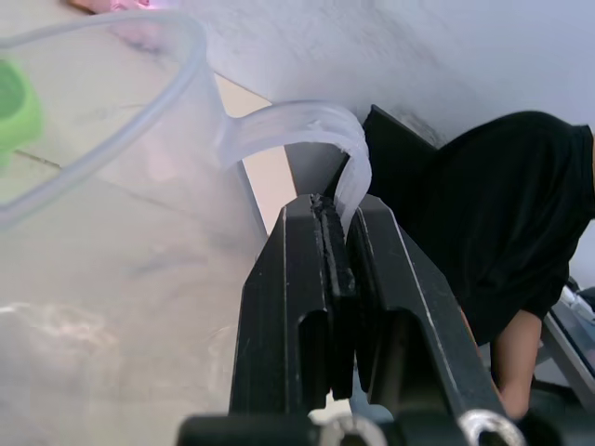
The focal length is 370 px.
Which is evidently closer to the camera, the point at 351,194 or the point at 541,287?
the point at 351,194

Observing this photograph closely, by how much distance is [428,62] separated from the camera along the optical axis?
700 millimetres

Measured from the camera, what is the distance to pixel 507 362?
81.9 cm

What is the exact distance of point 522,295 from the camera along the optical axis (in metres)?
0.800

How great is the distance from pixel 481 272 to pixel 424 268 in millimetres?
821

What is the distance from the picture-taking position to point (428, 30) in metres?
0.655

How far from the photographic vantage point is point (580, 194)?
69.2 centimetres

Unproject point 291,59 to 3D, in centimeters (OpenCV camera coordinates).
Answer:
(-1.3, -28.1, 63.4)

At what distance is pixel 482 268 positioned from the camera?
30.89 inches

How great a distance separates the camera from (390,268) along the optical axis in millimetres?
62

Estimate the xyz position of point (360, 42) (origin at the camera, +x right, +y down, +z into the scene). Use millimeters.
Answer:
(109, -317, 645)

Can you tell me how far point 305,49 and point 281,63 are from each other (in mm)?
48

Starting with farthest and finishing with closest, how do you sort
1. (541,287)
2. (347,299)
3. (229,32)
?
(541,287) > (229,32) > (347,299)

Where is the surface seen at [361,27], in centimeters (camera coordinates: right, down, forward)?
(10.8, -33.5, 62.9)

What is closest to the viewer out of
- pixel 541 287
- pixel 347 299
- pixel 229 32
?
pixel 347 299

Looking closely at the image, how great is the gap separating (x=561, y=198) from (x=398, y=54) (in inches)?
16.52

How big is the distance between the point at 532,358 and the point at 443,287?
95.4 cm

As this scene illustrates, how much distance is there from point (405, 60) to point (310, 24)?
201mm

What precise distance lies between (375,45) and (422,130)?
0.743 feet

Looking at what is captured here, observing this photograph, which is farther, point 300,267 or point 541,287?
point 541,287

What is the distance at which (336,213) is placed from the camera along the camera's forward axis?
0.076 m

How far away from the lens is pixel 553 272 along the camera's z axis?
0.782 m
